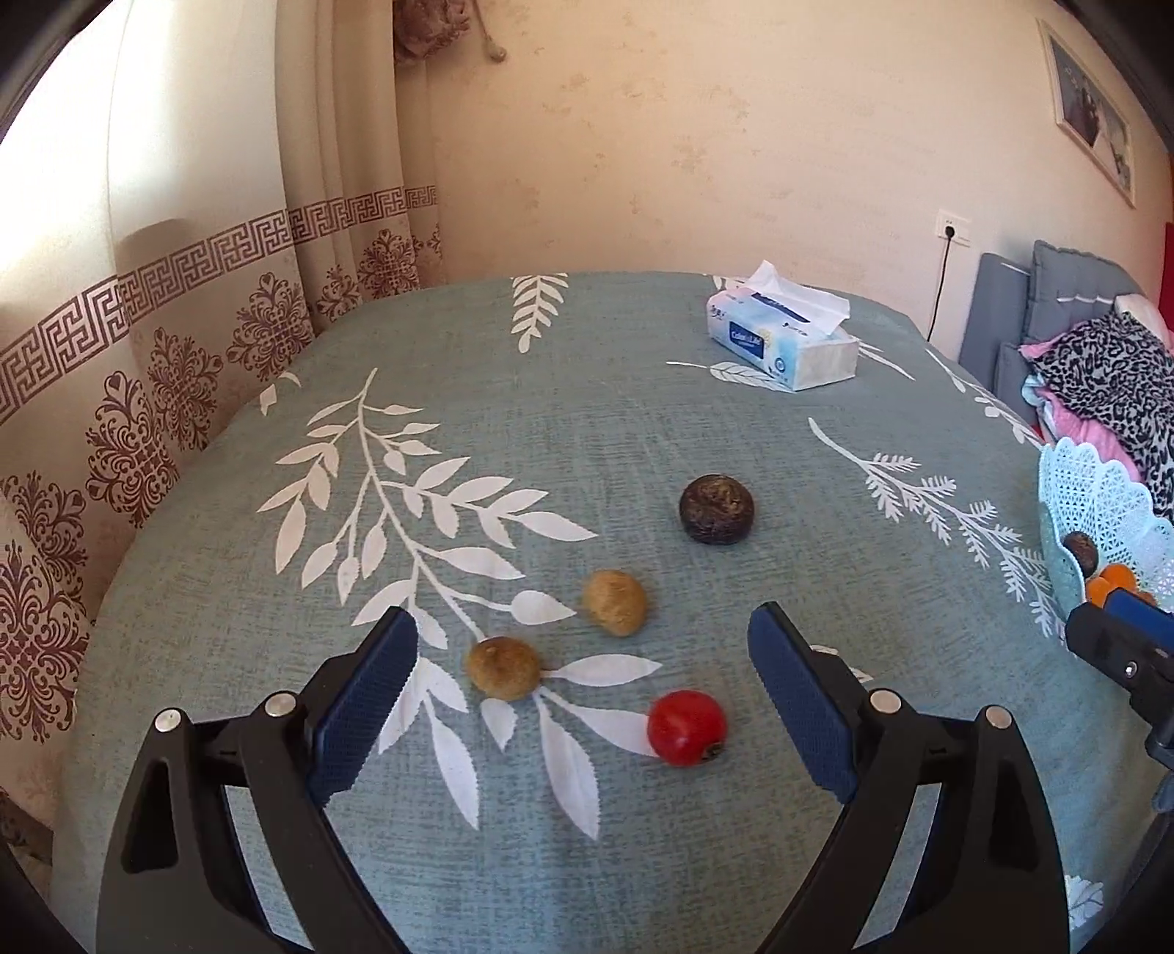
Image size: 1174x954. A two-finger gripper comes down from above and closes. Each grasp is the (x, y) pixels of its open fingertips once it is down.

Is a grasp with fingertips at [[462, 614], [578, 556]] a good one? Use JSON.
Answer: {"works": false, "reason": "misses"}

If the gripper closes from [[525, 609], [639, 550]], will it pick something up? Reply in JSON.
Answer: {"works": false, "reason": "slips"}

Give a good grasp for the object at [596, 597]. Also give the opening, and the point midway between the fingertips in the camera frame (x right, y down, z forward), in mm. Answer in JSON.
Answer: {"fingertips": [[558, 608], [668, 615]], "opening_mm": 48, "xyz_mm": [13, 55, 189]}

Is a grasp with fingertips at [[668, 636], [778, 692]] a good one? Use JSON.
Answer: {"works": false, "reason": "misses"}

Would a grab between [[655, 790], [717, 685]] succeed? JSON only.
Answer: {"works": true}

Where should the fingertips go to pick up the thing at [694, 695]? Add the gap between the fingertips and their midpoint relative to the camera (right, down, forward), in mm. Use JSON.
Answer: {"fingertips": [[623, 702], [743, 764]], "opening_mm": 53, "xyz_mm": [37, 92, 146]}

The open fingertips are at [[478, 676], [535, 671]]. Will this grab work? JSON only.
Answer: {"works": false, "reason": "too_narrow"}

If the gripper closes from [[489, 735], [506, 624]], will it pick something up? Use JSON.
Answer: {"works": true}

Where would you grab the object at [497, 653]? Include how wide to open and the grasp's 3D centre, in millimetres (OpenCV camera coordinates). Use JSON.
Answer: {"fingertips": [[502, 728], [511, 631]], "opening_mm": 43, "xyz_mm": [-30, 77, 166]}

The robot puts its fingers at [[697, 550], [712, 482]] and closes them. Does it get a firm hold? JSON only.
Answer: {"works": true}

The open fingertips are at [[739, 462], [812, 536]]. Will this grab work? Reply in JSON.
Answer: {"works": false, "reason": "misses"}

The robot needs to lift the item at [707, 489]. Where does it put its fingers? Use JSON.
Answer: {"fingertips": [[660, 501], [769, 530]]}

